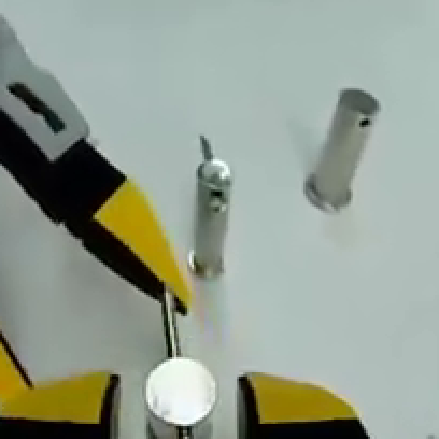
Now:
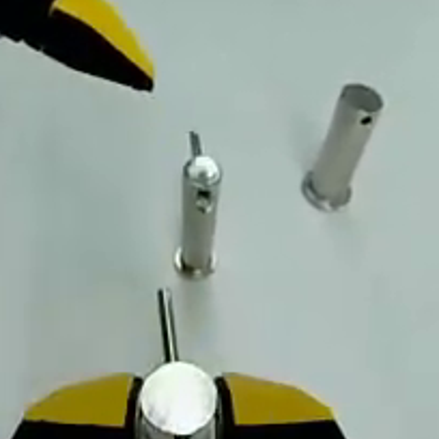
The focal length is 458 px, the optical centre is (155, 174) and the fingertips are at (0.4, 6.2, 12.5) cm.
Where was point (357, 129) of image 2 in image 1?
[356, 132]
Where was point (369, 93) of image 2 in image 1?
[366, 98]
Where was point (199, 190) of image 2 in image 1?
[212, 191]
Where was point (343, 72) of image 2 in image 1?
[337, 77]
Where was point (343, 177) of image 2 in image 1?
[343, 179]
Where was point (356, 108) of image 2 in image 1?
[354, 112]
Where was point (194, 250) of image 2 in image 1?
[206, 251]
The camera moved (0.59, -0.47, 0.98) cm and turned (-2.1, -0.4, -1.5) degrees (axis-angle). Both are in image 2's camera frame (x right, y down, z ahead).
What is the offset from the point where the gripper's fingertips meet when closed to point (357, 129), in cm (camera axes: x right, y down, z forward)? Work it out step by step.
In image 1: (356, 132)
Lens distortion: too large to triangulate
Depth by eye ≈ 18.1 cm
Right of the camera ≈ 8.6 cm
Down from the camera ≈ -1.9 cm
From the fingertips = (right, down, depth) − fingertips = (8.6, -1.9, 18.1) − (0.4, 6.2, 12.5) = (8.2, -8.1, 5.6) cm
Is that point where the fingertips would close? no
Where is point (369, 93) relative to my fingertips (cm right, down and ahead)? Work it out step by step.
In image 1: (366, 98)
Lens distortion: too large to triangulate
Depth by eye ≈ 17.9 cm
Right of the camera ≈ 9.2 cm
Down from the camera ≈ -3.5 cm
From the fingertips = (right, down, depth) − fingertips = (9.2, -3.5, 17.9) − (0.4, 6.2, 12.5) = (8.8, -9.7, 5.4) cm
Is that point where the fingertips would close? no
